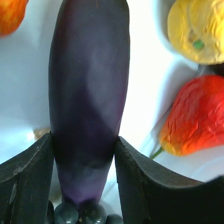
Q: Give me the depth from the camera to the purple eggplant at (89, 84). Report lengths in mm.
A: Maybe 106 millimetres.
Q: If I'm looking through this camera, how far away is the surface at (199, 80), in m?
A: Depth: 0.17 metres.
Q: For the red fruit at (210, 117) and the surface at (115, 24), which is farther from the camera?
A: The farther one is the red fruit at (210, 117).
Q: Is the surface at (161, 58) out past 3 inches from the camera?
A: yes
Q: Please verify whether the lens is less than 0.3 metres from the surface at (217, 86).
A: yes
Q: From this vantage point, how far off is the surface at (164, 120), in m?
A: It's about 0.20 metres away.
